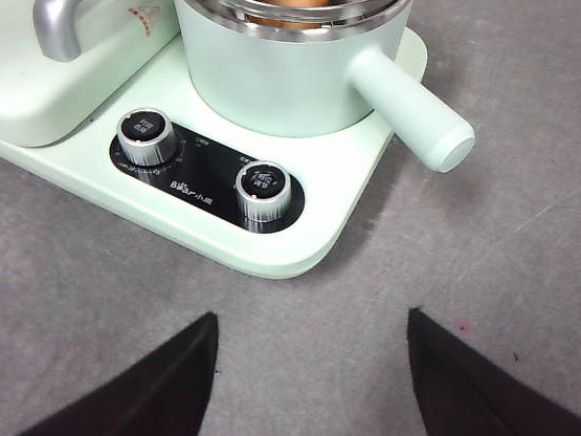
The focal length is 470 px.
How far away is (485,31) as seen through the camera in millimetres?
483

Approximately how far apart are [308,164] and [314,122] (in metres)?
0.03

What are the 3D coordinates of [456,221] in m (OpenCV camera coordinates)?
(0.128, 0.003, 0.358)

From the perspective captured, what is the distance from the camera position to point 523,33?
19.02 inches

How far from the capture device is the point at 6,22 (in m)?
0.33

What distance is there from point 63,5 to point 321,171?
18.7 cm

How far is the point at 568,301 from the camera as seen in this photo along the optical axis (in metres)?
0.32

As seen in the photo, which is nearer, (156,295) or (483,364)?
(483,364)

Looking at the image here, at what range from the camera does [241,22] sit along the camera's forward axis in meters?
0.26

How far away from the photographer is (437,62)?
45.7 centimetres

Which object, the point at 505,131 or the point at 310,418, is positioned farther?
the point at 505,131

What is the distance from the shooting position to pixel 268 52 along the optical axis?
10.50 inches

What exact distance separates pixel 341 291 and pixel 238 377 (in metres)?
0.09

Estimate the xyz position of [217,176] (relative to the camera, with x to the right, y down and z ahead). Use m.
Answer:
(-0.047, -0.027, 0.306)

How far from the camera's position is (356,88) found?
0.942 ft

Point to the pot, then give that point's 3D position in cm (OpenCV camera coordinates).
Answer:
(284, 68), at (-0.4, -8.7, 27.4)

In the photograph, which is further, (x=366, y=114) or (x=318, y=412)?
(x=366, y=114)

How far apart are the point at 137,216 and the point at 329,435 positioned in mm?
176
